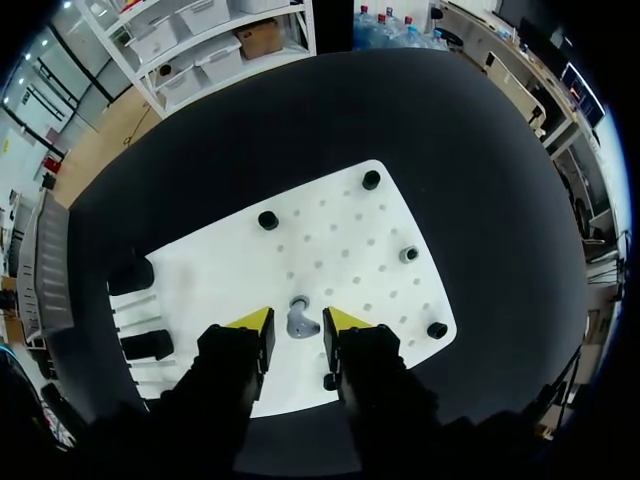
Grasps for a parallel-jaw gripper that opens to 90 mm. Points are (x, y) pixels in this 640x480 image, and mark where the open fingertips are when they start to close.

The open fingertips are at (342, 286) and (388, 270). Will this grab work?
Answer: No

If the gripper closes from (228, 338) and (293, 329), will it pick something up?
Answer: No

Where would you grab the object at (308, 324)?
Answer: [[275, 322], [332, 303]]

